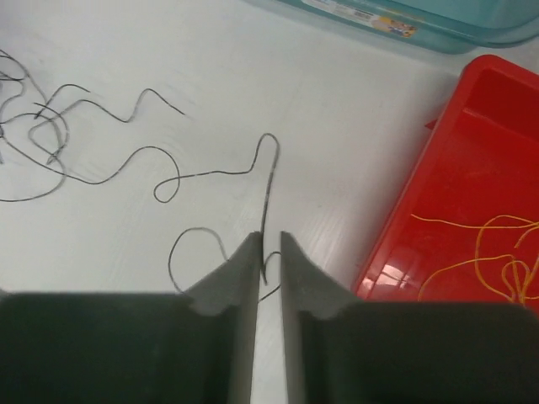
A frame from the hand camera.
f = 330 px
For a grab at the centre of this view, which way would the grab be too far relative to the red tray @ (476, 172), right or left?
Left
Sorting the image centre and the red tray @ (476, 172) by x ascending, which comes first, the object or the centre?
The centre
